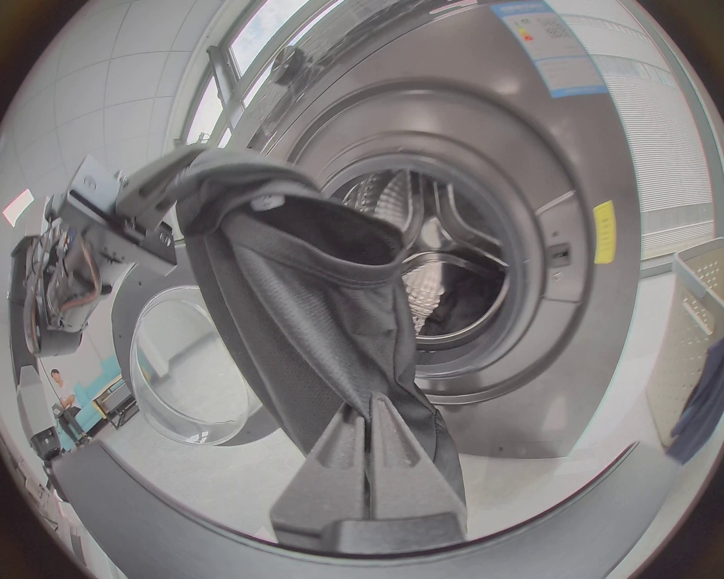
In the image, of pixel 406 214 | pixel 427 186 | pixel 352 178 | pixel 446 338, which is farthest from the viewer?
pixel 406 214

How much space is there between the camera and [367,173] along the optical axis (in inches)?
7.79

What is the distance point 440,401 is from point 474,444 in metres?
0.171

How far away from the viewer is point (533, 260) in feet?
0.495

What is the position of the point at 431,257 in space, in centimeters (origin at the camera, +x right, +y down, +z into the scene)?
(18.2, -8.4, 49.7)

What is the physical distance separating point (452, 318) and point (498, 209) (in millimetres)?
256

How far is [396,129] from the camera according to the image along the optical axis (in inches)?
6.45

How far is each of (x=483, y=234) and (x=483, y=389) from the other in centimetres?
33.6

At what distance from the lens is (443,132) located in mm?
145

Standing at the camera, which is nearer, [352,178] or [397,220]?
[352,178]

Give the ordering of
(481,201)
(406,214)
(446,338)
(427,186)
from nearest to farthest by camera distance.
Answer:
1. (481,201)
2. (446,338)
3. (427,186)
4. (406,214)

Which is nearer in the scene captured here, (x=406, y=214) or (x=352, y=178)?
(x=352, y=178)

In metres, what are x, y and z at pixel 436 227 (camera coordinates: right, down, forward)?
(0.182, -0.152, 0.450)

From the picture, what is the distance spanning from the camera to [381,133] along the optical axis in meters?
0.173

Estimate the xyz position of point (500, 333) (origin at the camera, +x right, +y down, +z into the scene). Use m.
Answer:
(0.163, 0.053, 0.198)

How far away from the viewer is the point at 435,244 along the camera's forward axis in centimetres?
47.5

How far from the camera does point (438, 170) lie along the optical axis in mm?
160

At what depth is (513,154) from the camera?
0.122 m

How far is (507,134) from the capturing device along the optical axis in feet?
0.377

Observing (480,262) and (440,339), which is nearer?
(440,339)

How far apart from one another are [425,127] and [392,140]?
0.119 feet

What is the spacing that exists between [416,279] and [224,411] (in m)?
0.582

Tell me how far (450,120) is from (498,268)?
39.2 cm
